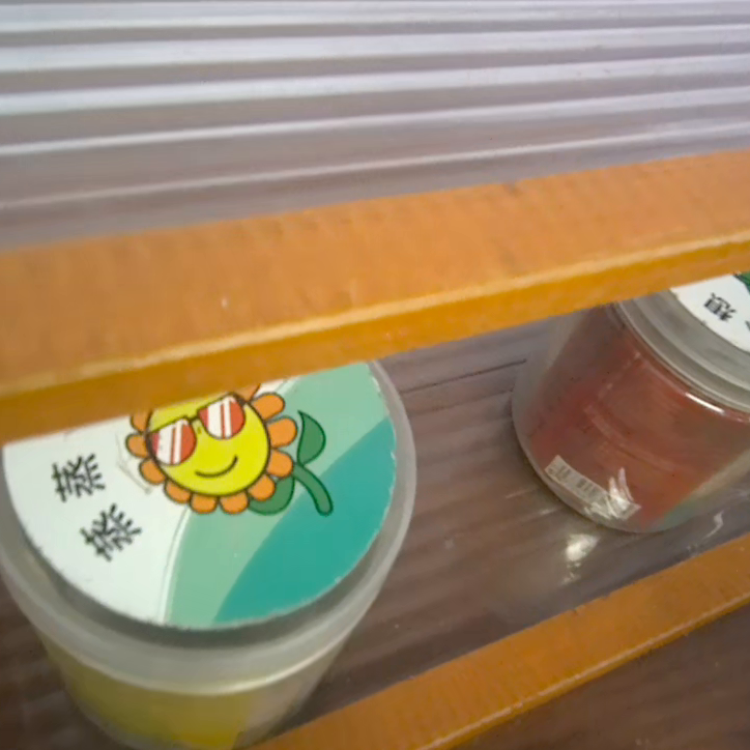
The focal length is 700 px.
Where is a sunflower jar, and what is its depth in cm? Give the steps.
Pixel: (194, 532)
Endpoints: (29, 620), (405, 527)
Span in the image = sqrt((405 - 29)^2 + (620 - 527)^2) = 387 px
Real span ≈ 7.2 cm
Depth = focal length * real span / span in the image = 700 * 7.2 / 387 = 13.0 cm
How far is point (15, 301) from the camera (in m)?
0.07
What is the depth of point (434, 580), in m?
0.24
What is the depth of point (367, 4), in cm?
12.7
